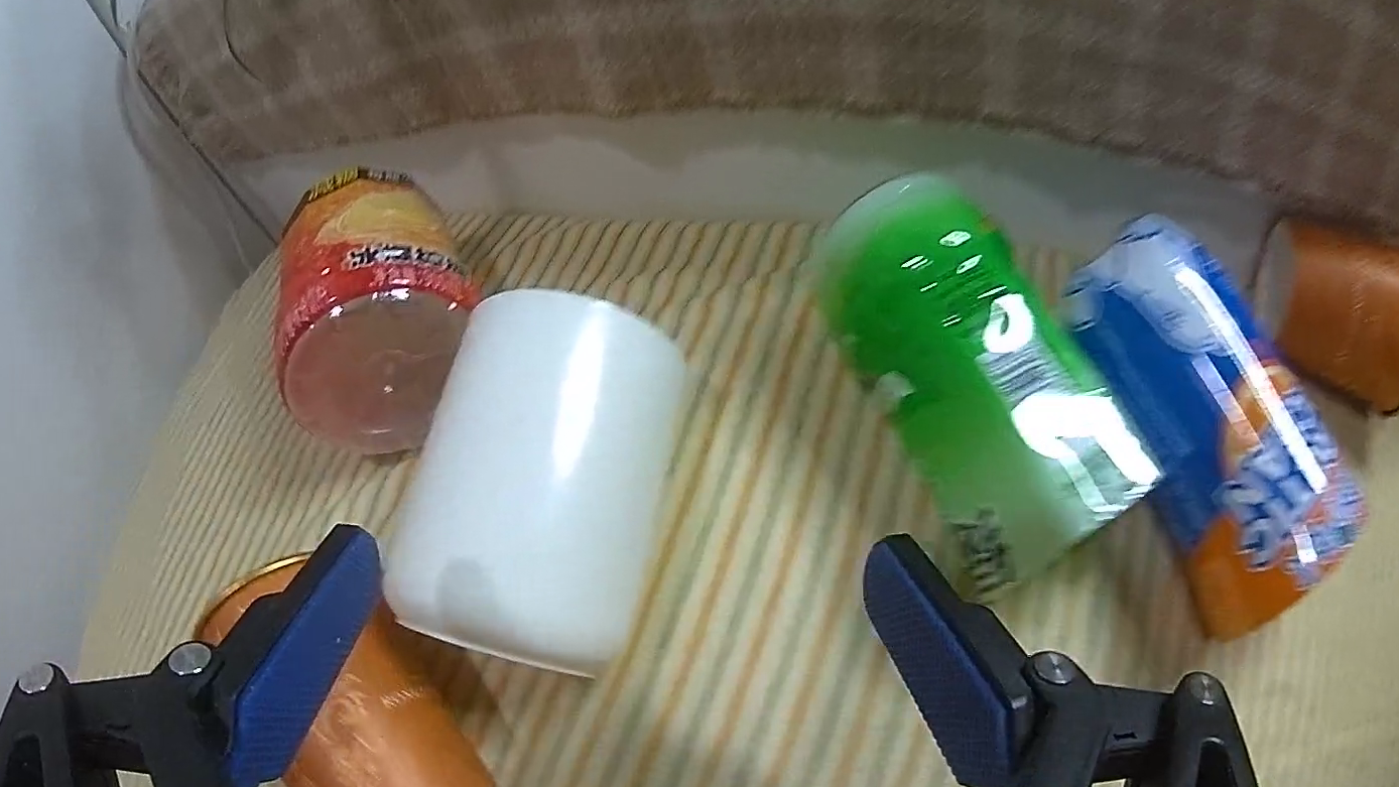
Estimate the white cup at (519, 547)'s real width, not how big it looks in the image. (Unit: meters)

0.067 m wide.

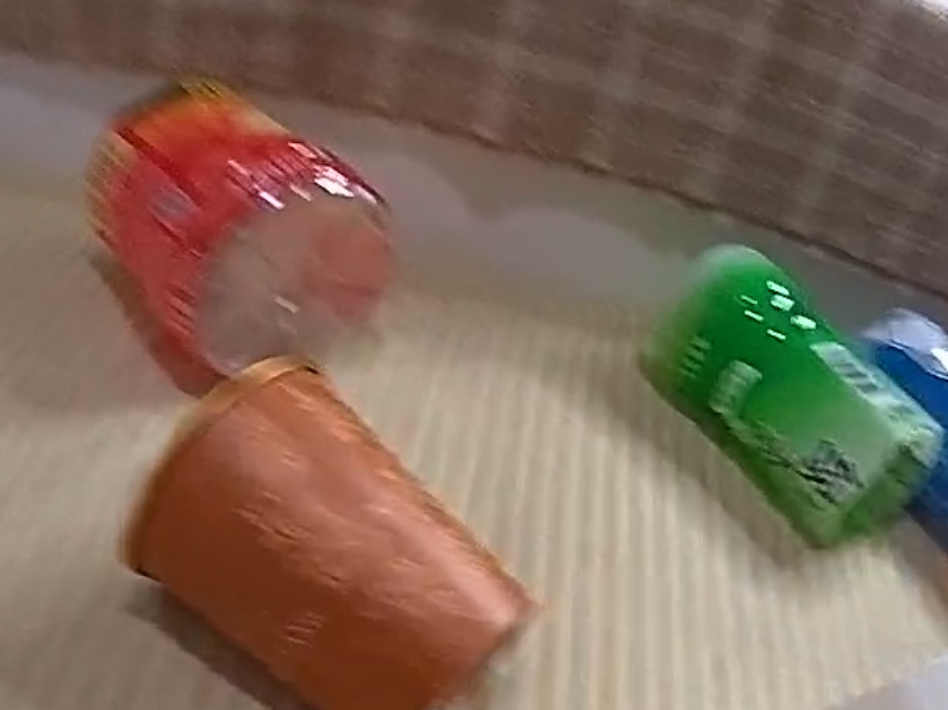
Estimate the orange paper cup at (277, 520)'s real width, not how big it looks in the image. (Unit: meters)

0.058 m wide.

